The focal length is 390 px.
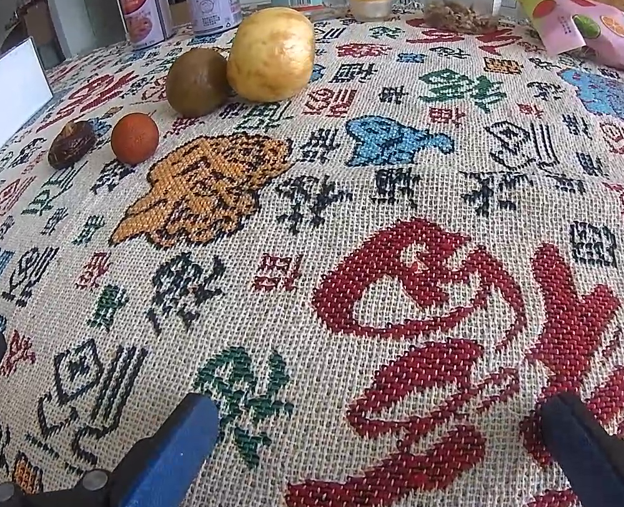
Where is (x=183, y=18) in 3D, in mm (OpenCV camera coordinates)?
(-208, -354, 483)

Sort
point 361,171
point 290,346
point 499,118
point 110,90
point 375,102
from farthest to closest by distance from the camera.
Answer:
1. point 110,90
2. point 375,102
3. point 499,118
4. point 361,171
5. point 290,346

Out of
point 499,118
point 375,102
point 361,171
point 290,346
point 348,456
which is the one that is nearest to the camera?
point 348,456

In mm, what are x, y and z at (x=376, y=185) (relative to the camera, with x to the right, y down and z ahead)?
(27, -29, 162)

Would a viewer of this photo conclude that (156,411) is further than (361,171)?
No

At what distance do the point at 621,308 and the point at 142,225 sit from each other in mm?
215

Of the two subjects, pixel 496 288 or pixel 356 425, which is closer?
pixel 356 425

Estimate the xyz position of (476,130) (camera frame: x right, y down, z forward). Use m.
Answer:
(0.087, -0.069, 0.190)

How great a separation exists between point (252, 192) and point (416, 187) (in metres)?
0.075

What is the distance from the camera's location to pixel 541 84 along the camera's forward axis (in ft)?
0.765

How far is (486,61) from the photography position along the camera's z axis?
26.6cm

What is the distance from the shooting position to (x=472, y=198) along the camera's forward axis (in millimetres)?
150

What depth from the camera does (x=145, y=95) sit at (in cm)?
30.5

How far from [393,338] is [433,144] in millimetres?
116

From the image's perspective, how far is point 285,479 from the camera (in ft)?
0.315

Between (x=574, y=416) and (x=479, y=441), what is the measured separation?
0.029 m

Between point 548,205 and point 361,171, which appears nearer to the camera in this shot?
point 548,205

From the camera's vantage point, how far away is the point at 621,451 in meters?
0.056

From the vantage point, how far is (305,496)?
92mm

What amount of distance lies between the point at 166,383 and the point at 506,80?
0.284 meters

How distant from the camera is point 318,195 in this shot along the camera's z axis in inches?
6.53

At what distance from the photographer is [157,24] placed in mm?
423

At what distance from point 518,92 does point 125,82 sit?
0.372 metres
